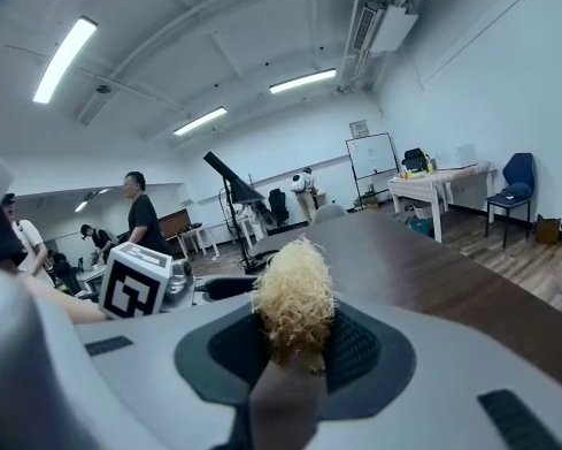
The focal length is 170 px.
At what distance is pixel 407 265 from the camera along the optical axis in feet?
1.257

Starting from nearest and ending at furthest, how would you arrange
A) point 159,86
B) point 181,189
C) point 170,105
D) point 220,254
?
point 159,86 < point 170,105 < point 220,254 < point 181,189

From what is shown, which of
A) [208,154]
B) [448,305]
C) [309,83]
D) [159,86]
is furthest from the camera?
[309,83]

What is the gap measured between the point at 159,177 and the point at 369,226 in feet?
15.576

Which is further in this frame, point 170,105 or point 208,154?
point 170,105

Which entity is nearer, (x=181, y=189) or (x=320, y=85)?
(x=320, y=85)

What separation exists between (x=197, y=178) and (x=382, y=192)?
16.164ft

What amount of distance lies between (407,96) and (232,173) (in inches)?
137.73

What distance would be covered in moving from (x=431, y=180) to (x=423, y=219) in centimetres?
53.2

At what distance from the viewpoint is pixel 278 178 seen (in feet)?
13.865

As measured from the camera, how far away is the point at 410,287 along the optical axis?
310 mm

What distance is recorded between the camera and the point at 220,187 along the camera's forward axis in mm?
4563

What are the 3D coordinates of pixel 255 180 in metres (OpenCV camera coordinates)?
(-0.660, -1.137, 4.333)

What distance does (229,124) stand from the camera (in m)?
3.970

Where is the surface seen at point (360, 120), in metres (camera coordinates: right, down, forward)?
(1.899, -2.548, 3.490)

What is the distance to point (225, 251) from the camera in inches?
168.41

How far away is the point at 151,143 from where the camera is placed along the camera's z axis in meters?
3.582

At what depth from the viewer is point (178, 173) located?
446.5 centimetres

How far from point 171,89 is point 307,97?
2877 millimetres

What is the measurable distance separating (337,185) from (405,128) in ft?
6.625

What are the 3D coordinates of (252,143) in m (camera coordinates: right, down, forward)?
(-0.766, -2.058, 4.121)

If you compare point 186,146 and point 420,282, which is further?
point 186,146

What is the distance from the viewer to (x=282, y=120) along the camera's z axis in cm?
385.0
